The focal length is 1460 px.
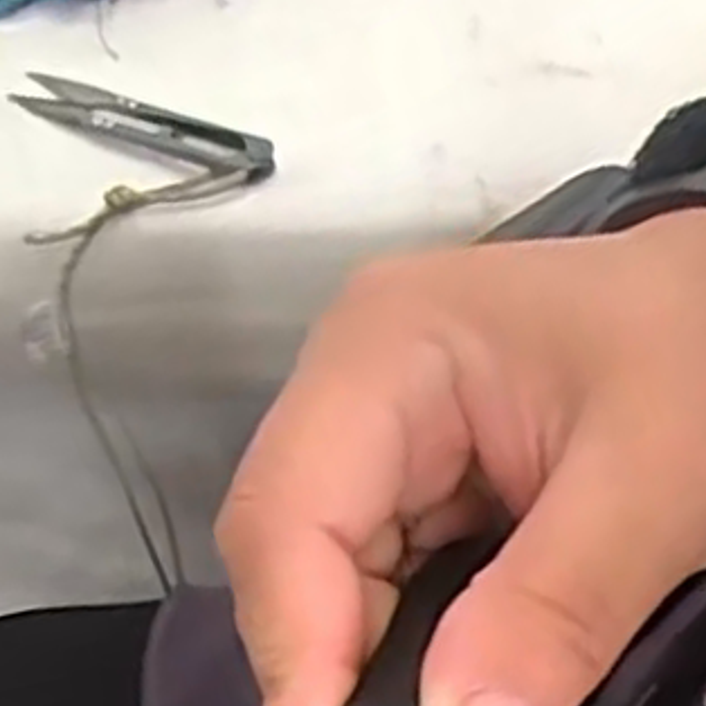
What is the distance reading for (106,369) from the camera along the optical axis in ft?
1.83

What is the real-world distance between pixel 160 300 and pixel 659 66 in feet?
0.68

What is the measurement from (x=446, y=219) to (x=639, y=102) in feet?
0.30

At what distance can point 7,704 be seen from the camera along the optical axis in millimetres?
571

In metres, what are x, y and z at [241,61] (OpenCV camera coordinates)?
(-0.043, -0.111, 0.569)

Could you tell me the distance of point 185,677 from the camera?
0.50 m

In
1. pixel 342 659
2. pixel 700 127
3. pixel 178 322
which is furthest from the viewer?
pixel 178 322

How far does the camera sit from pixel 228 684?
0.48 meters

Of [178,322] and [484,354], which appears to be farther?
[178,322]

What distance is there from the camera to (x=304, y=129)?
1.760ft

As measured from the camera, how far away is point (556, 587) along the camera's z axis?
0.19 metres

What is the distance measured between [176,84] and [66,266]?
0.280ft

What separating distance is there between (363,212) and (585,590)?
1.102 feet

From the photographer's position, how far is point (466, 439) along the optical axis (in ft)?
0.70

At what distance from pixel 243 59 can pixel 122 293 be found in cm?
10.9

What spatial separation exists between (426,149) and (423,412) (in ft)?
1.09

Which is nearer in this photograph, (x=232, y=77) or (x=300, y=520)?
(x=300, y=520)

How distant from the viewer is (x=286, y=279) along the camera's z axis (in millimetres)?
520

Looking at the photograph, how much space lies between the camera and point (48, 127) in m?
0.55

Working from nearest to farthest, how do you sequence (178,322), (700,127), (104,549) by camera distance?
1. (700,127)
2. (178,322)
3. (104,549)

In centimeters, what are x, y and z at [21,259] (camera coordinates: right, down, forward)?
(-11.7, -3.2, 51.6)

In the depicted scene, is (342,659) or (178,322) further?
(178,322)

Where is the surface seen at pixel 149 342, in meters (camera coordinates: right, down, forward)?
(-0.076, -0.003, 0.545)
